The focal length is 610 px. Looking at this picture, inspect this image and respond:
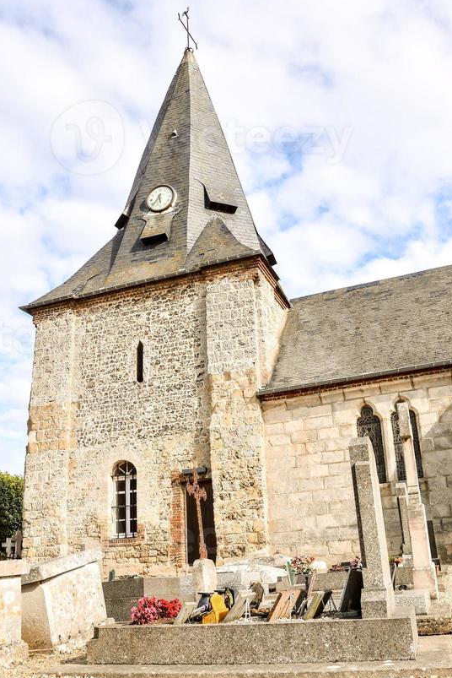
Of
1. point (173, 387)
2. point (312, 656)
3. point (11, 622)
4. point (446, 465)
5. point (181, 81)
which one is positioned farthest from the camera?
point (181, 81)

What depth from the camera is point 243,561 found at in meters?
13.1

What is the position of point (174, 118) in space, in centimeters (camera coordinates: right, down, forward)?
(-183, -777, 2180)

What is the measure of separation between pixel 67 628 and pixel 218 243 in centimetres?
1188

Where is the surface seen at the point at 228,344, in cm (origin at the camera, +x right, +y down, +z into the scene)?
(8, 16, 1622)

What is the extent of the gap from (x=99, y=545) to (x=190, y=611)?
996 centimetres

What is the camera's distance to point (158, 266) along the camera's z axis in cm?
1808

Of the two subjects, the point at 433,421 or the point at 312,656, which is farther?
the point at 433,421

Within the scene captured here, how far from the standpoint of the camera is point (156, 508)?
15853 mm

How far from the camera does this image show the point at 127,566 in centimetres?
1567

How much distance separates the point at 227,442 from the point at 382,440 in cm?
385

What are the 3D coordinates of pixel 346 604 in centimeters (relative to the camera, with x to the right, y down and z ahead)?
(129, 284, 645)

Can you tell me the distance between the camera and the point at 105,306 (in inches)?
720

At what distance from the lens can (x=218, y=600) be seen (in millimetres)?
7064

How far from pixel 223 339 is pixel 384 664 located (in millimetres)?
11715

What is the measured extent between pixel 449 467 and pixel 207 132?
1389cm

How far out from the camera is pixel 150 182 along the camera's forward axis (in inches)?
806

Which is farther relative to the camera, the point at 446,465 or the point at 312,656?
the point at 446,465

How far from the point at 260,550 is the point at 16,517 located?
2698 cm

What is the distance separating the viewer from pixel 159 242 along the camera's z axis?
18914mm

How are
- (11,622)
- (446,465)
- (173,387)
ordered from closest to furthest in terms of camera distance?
(11,622) → (446,465) → (173,387)

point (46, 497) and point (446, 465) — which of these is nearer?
point (446, 465)

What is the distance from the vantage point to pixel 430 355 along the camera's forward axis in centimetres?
1501
